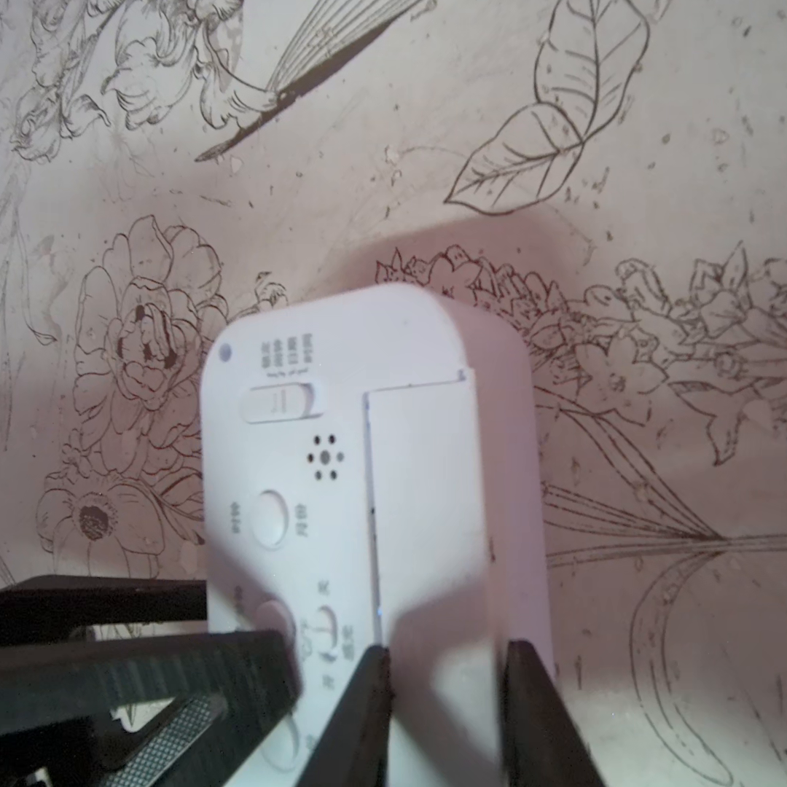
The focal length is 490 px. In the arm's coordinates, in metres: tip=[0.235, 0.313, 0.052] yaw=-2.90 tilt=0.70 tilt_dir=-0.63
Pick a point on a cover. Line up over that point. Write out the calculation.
Cover: at (426, 496)
Going straight down, the gripper lands at: (450, 676)
Offset right in the picture: about -0.002 m
Offset up in the picture: about 0.032 m
Picture right, in the arm's axes = (cos(yaw), sin(yaw)) = (cos(-2.90), sin(-2.90)) = (-0.971, -0.239)
Picture up, in the arm's axes = (-sin(yaw), cos(yaw)) = (0.239, -0.971)
Move = offset right * picture right + offset up * picture up = -0.002 * (-0.971, -0.239) + 0.032 * (0.239, -0.971) = (0.010, -0.031) m
Target = tip + move = (0.235, 0.313) + (0.010, -0.031) = (0.245, 0.282) m
Distance to move = sqrt(0.010^2 + (-0.031)^2) = 0.033 m
Lined up before the move (within 0.02 m)? 0.033 >= 0.02, so no
